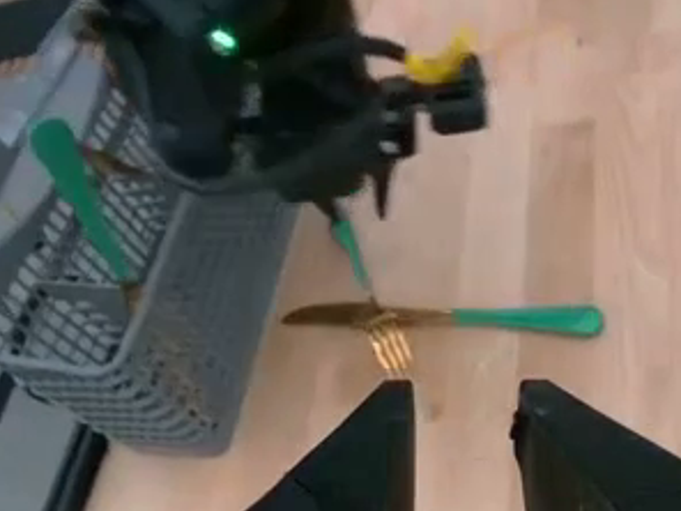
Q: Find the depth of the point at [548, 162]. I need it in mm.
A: 551 millimeters
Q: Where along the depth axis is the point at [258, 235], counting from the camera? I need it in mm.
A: 561 millimeters
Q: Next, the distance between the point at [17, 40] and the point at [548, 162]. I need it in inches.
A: 112.6 inches
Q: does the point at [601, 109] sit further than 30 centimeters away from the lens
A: Yes
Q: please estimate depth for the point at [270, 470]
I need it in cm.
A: 48.9 centimeters
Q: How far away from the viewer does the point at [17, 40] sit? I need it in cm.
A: 294.8 centimeters
